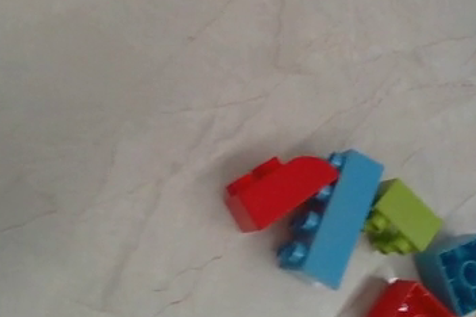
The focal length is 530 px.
Would the long blue brick seen at (333, 218) have to move leftward in the image to sit directly above or below the small blue brick seen at (459, 268)?

no

If this photo were cut into a left photo and a right photo, which one, right or left, would the long blue brick seen at (333, 218) mostly fit into?

right

If the photo were rotated 90 degrees counterclockwise, would the curved red brick seen at (279, 191) appear below or above the lime brick seen at (403, 218)?

below

For a grab at the centre of this view, which way should the robot correct to get the small blue brick seen at (459, 268), left or right?

right

If a robot misplaced the curved red brick seen at (279, 191) onto the lime brick seen at (403, 218)'s location, which direction in the image fixes it, right or left?

left

